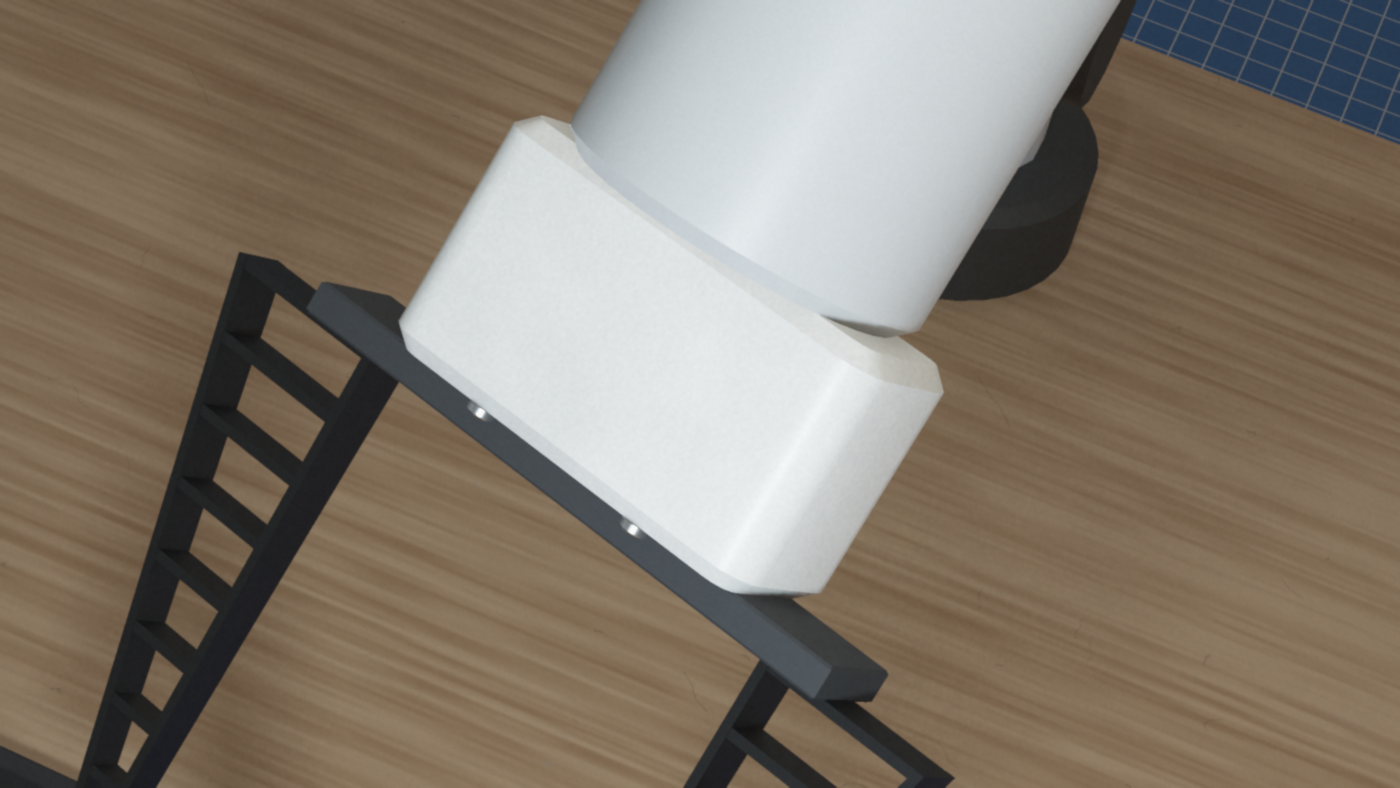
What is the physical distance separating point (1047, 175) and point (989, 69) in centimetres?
46.6

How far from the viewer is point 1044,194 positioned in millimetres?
1023

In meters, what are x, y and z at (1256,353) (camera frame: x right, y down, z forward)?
(0.153, -0.011, 1.047)

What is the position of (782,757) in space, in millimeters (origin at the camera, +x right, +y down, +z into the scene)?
(13, 56, 585)

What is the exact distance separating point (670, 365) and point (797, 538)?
3.3cm

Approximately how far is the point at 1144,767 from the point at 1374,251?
218mm

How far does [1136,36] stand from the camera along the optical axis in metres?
2.533

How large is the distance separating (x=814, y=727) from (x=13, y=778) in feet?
0.643

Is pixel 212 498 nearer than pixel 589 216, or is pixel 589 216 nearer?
pixel 589 216

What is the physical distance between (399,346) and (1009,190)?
431 mm

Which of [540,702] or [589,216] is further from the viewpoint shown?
[540,702]

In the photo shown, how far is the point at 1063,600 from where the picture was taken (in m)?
0.969

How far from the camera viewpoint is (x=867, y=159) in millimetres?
565

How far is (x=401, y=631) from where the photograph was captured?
0.922 m

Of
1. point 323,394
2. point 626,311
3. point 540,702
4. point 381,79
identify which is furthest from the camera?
point 381,79

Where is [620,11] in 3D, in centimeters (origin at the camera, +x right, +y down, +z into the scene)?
(-2.3, -11.1, 110.0)

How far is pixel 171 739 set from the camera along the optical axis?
641mm

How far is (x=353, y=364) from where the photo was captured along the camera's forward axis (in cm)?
98.2

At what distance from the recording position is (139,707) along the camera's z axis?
2.108 ft

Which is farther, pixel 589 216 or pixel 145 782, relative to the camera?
pixel 145 782

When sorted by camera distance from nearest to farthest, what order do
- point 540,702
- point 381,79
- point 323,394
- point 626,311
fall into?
point 626,311, point 323,394, point 540,702, point 381,79

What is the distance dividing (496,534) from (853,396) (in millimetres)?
387

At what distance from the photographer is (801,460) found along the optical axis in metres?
0.573
